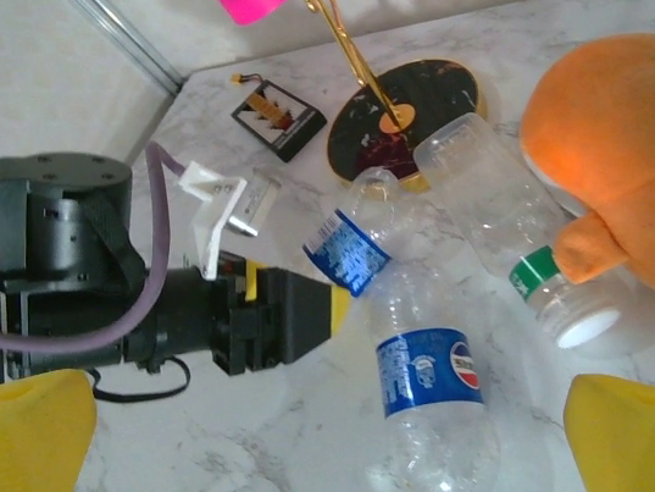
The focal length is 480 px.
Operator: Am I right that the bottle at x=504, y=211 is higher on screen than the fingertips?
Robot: Yes.
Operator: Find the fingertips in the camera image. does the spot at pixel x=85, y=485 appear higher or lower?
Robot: Lower.
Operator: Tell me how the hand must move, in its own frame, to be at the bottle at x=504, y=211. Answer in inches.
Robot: 4.3 inches to the right, then 2.1 inches down, then 8.1 inches forward.
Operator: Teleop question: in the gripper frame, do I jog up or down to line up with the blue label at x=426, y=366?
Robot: Down.
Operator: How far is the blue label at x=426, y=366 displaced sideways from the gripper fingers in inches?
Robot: 2.1 inches to the right.
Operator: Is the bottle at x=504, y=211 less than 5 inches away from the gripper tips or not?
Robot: no
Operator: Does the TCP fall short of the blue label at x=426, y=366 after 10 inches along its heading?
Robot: no
